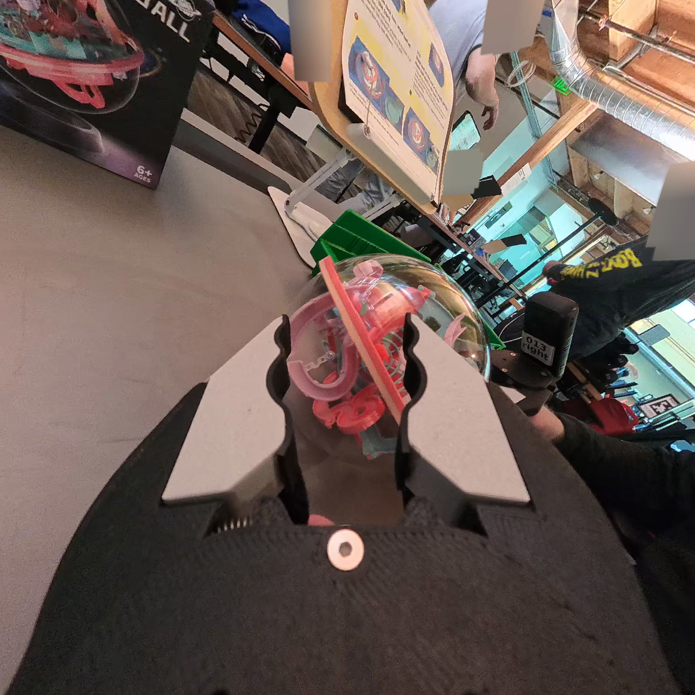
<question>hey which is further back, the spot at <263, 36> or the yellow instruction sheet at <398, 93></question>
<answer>The spot at <263, 36> is further away.</answer>
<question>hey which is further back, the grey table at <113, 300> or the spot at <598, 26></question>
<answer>The spot at <598, 26> is further away.</answer>
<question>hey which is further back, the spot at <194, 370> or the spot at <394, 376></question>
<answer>The spot at <194, 370> is further away.</answer>
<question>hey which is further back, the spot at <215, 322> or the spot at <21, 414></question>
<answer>The spot at <215, 322> is further away.</answer>
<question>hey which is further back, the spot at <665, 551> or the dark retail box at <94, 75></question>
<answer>The spot at <665, 551> is further away.</answer>
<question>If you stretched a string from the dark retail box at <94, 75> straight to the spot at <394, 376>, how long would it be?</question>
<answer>Looks like 33.1 cm.</answer>
